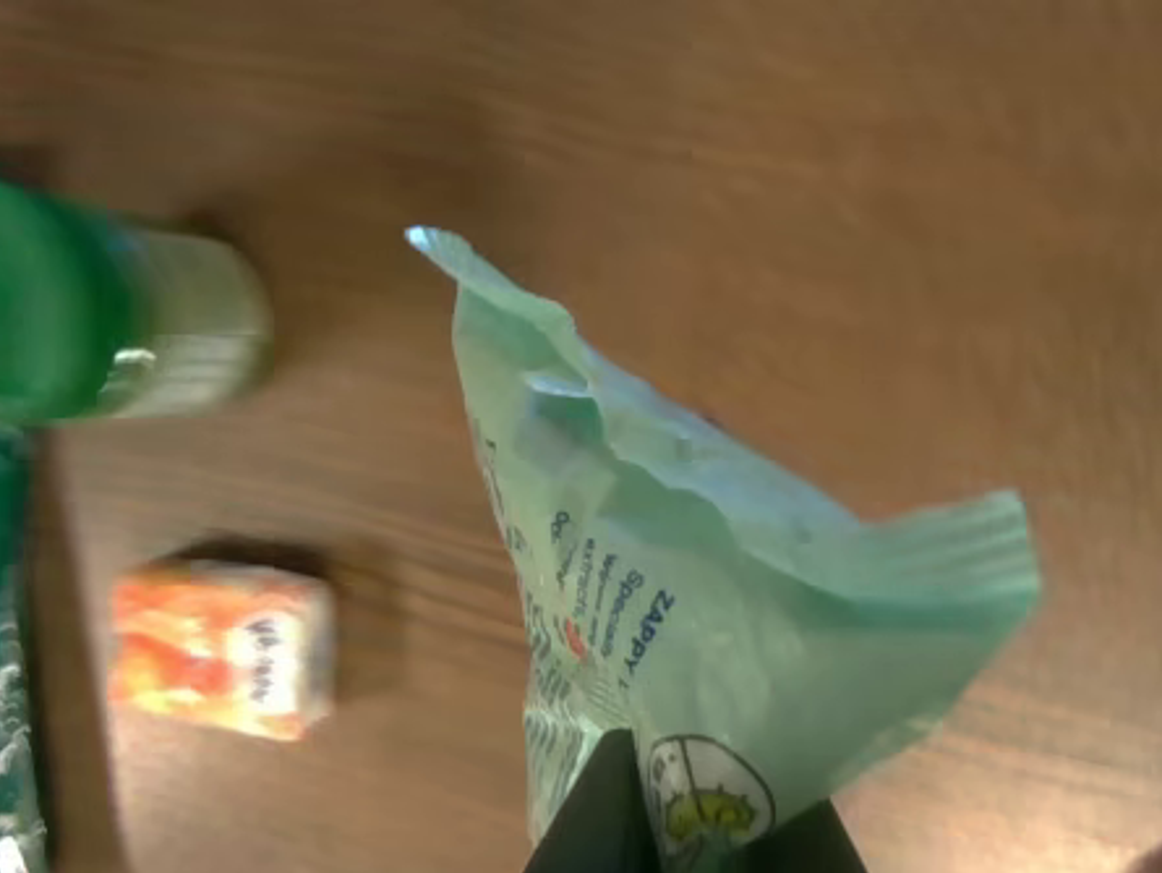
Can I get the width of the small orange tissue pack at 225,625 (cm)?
~7.3 cm

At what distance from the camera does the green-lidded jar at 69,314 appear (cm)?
~22.2 cm

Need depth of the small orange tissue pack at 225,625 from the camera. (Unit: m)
~0.289 m

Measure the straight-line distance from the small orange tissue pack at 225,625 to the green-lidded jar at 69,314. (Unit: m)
~0.116 m

